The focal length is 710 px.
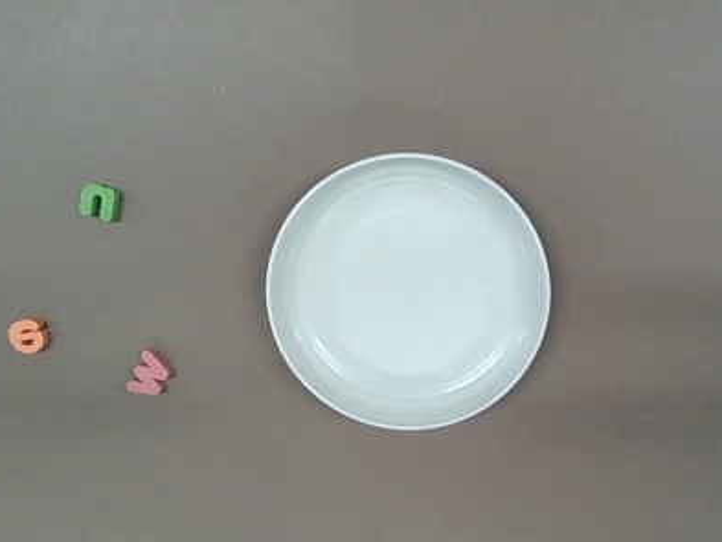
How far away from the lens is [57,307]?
1.828 feet

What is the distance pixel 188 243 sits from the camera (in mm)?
535

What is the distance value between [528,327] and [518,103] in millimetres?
156

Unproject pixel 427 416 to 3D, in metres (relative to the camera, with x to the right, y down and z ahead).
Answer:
(0.050, 0.108, 0.522)

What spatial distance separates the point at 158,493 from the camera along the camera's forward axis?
0.581 m

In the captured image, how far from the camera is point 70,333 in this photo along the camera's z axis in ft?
1.838

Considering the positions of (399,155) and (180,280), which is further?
(180,280)

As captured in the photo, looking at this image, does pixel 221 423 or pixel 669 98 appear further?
pixel 221 423

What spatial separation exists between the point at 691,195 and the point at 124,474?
0.483 meters

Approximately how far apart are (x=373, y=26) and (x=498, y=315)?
21.5cm

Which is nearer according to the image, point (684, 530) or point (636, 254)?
point (636, 254)

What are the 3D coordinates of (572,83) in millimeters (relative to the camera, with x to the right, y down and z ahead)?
(144, -127, 479)

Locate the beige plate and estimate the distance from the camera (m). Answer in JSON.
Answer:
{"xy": [406, 289], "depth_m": 0.516}

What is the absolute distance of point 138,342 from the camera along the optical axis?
55.5 cm

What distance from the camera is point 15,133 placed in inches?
21.04

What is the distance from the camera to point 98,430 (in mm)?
575

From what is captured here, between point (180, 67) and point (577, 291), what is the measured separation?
1.038 feet

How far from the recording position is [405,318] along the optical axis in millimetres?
521
